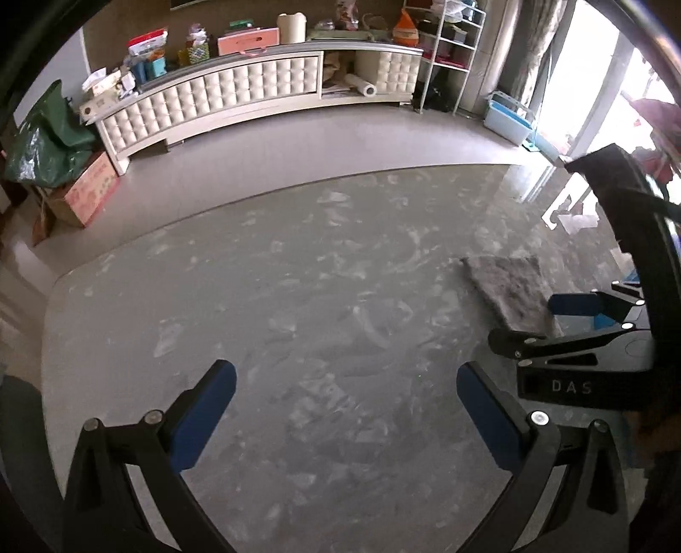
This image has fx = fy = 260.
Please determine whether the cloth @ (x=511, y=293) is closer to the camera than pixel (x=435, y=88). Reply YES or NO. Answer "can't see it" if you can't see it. YES
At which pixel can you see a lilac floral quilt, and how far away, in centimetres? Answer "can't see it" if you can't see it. can't see it
